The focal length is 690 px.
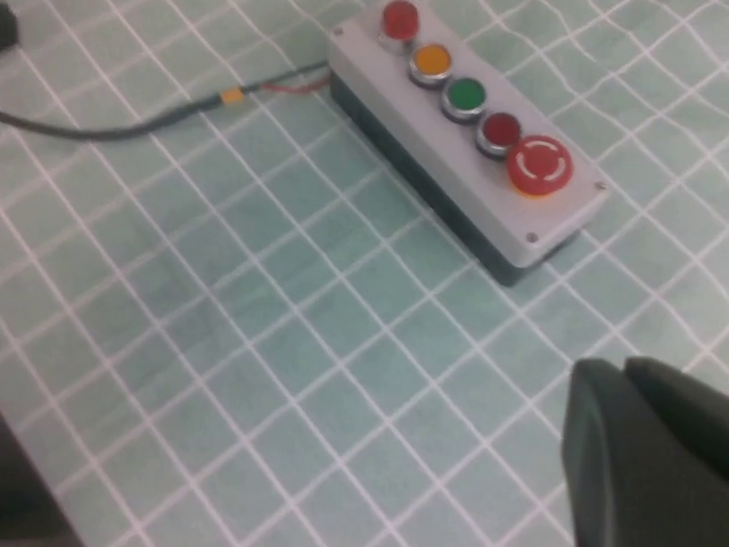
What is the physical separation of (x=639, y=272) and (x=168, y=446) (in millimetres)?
339

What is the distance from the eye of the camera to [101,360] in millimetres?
454

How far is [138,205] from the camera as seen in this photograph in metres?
0.497

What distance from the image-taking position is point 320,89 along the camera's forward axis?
21.06 inches

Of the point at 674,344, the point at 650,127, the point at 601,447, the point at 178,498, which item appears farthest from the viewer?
the point at 650,127

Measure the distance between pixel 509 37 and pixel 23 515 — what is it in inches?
19.31

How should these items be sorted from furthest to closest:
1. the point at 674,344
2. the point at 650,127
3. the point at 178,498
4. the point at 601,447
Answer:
the point at 650,127 → the point at 674,344 → the point at 178,498 → the point at 601,447

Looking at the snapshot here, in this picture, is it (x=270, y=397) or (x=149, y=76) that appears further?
(x=149, y=76)

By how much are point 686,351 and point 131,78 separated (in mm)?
450

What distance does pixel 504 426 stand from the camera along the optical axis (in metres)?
0.446

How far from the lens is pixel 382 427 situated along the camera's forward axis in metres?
0.441

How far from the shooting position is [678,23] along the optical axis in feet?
1.885

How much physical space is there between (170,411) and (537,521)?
0.239 m

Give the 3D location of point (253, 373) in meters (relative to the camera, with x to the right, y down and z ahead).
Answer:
(-0.067, 0.061, 0.452)

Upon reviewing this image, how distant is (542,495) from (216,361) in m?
0.224

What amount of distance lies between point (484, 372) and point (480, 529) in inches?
3.89

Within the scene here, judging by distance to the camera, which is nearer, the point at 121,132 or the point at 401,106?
the point at 401,106

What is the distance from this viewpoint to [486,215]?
1.444 feet

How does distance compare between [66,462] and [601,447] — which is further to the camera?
[66,462]

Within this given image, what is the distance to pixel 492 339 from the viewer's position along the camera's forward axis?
46.9 cm

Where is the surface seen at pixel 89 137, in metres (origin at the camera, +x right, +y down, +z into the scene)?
(-0.197, -0.107, 0.515)

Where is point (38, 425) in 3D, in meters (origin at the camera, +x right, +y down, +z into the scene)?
(-0.200, 0.091, 0.438)

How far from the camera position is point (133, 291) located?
1.549 ft
